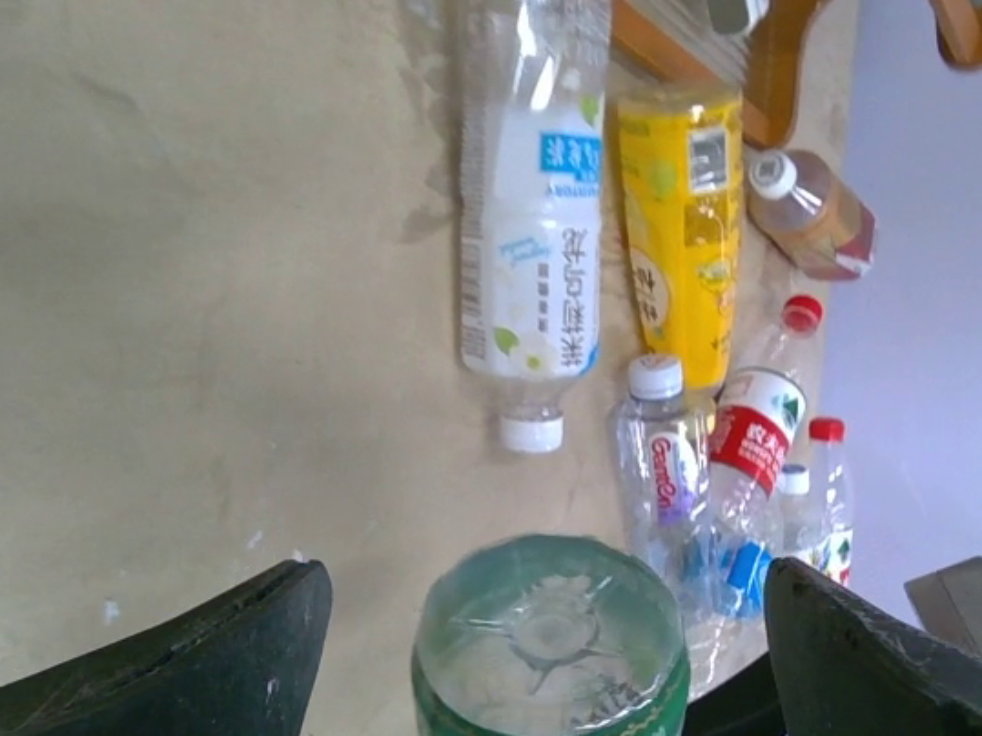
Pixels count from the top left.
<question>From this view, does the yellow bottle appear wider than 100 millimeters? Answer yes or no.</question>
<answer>No</answer>
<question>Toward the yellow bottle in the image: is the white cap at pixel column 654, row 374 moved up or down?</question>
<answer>up</answer>
